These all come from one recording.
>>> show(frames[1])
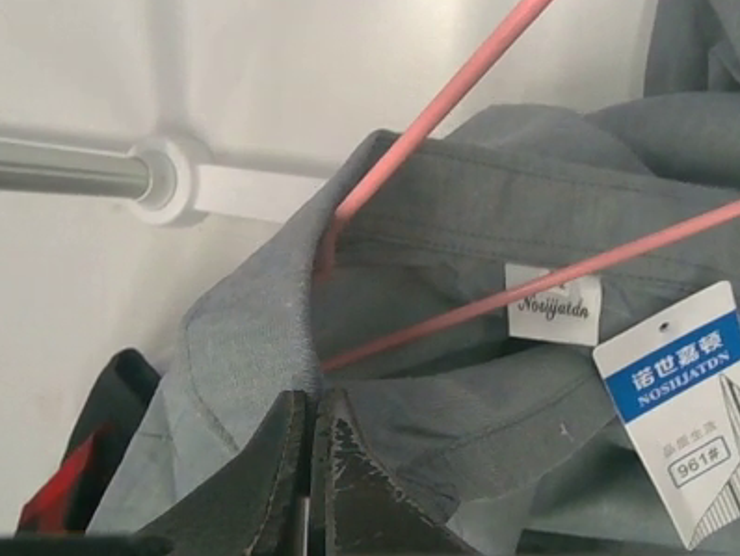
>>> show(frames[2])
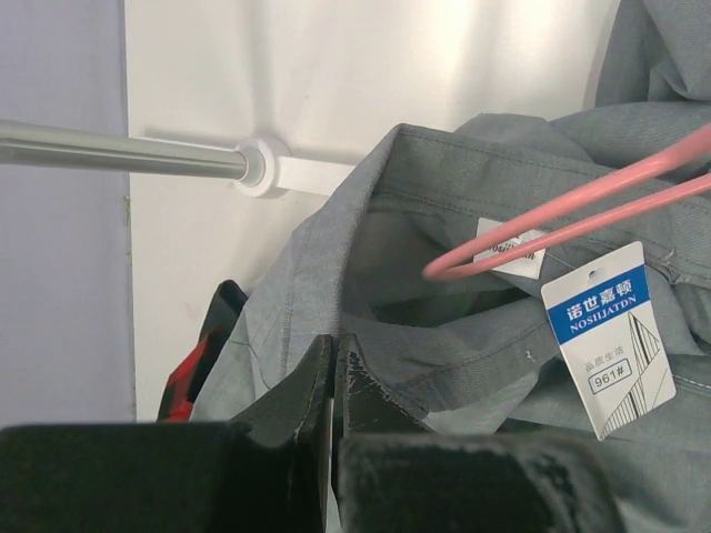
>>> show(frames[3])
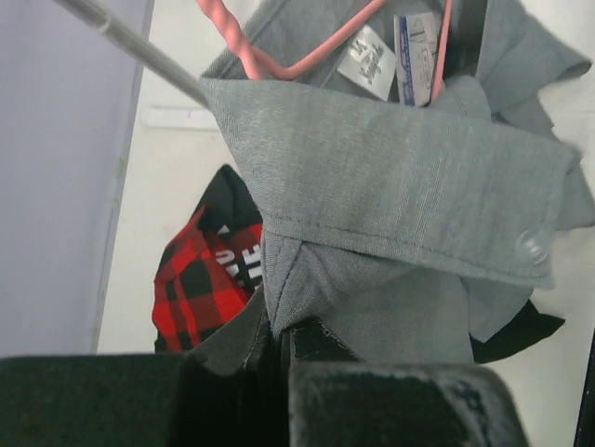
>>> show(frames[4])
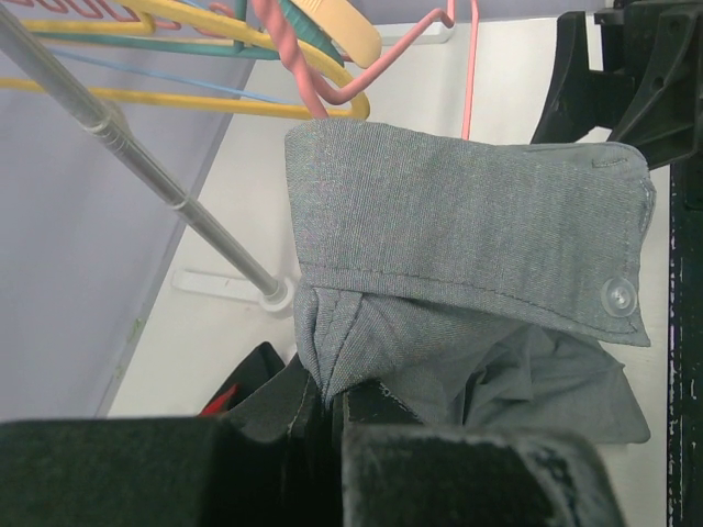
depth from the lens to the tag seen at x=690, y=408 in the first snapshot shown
0.249 metres
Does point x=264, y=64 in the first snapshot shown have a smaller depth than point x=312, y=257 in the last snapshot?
no
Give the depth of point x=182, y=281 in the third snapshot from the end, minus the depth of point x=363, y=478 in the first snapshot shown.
0.430 metres
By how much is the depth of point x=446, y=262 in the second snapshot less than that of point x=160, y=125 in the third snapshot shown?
0.379 metres
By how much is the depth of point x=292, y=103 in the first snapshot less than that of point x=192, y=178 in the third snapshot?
0.158 metres
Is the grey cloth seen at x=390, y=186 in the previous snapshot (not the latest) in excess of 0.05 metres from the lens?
yes
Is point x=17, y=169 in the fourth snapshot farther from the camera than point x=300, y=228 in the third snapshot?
yes
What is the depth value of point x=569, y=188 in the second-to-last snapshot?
0.362 metres
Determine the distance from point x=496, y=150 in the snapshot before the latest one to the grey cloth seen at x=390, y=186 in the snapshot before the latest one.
0.038 metres
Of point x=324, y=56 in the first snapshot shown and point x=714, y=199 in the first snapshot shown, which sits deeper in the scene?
point x=324, y=56 in the first snapshot shown
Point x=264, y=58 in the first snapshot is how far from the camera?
0.434 metres
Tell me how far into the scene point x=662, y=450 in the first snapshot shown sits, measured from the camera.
0.251 metres
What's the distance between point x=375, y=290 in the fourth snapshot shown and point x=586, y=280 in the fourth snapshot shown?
0.059 metres
